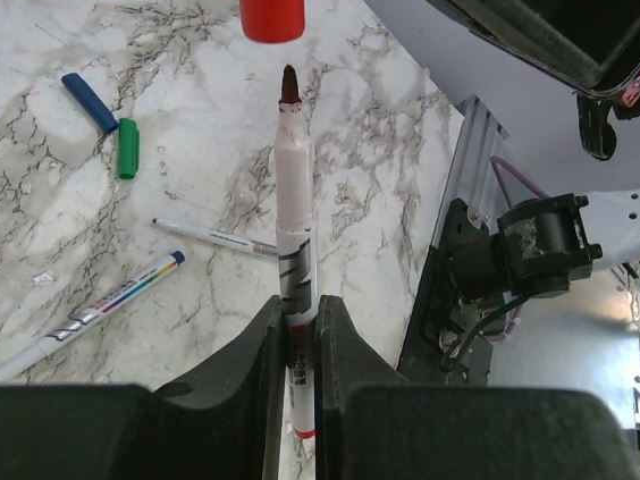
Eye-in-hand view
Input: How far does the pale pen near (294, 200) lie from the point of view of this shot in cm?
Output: 9.8 centimeters
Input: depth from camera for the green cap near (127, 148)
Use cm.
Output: 30.1 centimeters
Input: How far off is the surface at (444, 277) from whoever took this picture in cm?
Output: 47.8 centimeters
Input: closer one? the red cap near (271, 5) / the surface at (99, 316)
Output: the red cap near (271, 5)
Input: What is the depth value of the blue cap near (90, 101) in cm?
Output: 29.5 centimeters
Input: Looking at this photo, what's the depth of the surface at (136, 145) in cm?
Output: 30.6 centimeters
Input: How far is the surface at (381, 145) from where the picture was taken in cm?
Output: 49.5 centimeters
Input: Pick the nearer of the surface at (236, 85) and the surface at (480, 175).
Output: the surface at (236, 85)
